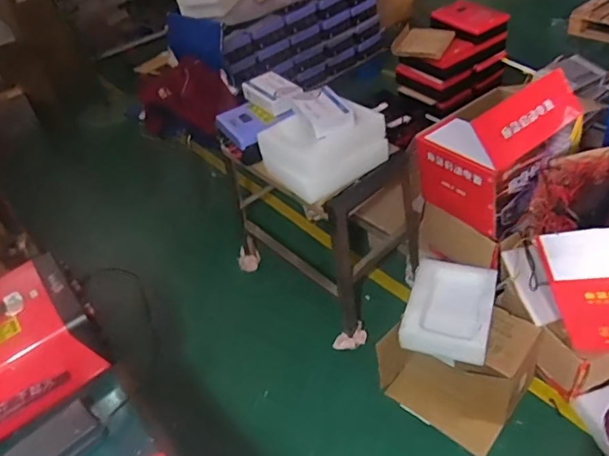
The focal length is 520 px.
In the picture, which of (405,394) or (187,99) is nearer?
(405,394)

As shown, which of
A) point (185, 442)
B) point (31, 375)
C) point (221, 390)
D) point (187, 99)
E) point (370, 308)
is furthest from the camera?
point (187, 99)

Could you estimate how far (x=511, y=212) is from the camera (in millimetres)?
1440

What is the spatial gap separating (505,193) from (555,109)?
29.3 cm

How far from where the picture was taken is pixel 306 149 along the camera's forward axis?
135.9 cm

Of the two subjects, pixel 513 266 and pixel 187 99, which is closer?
pixel 513 266

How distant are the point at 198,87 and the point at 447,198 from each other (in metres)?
1.130

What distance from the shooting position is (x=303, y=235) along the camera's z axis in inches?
86.43

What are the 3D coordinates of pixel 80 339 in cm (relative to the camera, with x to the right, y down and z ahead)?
(-36.9, 18.3, 87.9)

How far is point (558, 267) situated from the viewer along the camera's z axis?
125.7 centimetres

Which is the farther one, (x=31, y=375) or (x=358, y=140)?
(x=358, y=140)

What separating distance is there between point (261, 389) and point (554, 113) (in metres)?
1.157

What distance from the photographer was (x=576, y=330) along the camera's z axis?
4.465ft

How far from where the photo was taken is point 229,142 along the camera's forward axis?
5.245 ft

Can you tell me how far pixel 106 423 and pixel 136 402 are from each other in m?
0.527

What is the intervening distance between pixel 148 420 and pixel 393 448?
2.176ft

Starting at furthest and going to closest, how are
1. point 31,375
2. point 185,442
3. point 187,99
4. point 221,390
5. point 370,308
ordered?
point 187,99, point 370,308, point 221,390, point 185,442, point 31,375

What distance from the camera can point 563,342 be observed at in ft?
4.680

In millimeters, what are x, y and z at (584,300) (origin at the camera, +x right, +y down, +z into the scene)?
(690, 177, 1283)

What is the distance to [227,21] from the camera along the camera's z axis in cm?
235.3

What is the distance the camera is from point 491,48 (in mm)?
2134

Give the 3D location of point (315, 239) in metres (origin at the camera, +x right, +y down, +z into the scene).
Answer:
(0.047, 0.044, 2.211)

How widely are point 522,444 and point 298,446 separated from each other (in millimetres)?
607
